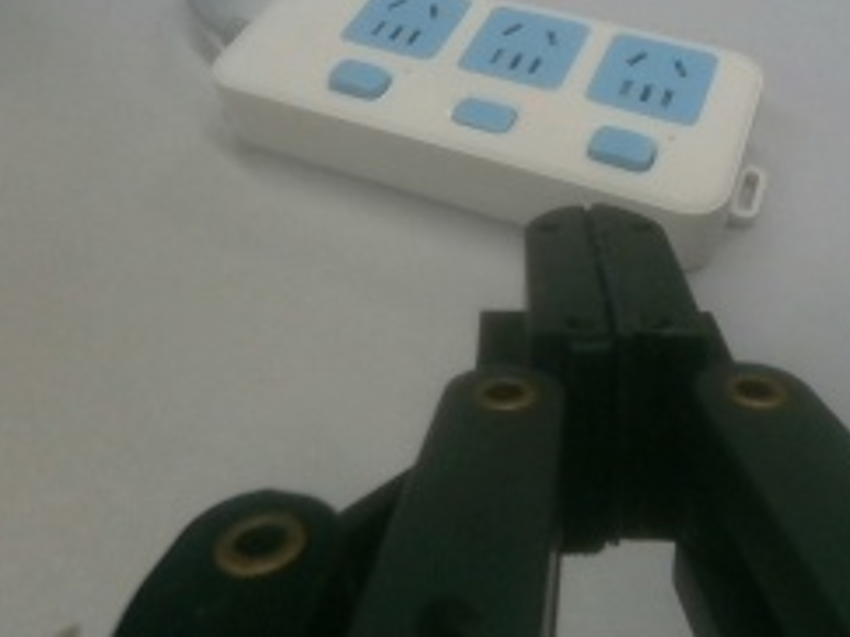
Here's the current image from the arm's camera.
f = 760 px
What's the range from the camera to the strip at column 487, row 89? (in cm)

23.2 centimetres

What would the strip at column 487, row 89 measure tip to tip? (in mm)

174 millimetres

